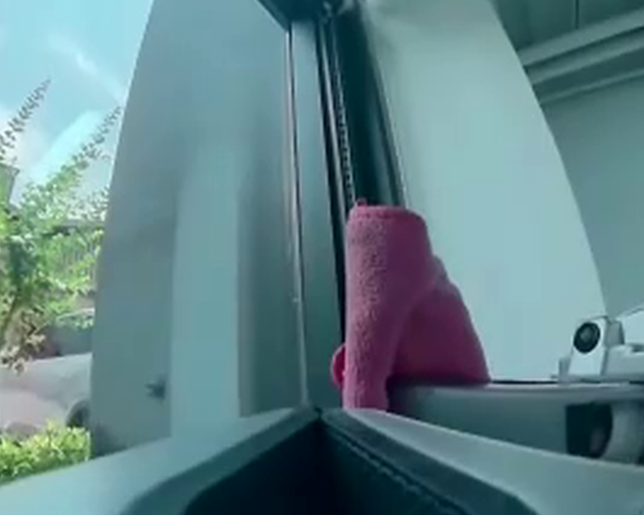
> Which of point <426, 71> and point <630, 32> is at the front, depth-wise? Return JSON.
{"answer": "point <426, 71>"}
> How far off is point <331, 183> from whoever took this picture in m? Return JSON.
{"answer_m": 0.497}
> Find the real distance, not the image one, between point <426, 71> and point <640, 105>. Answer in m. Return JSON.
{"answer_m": 1.960}
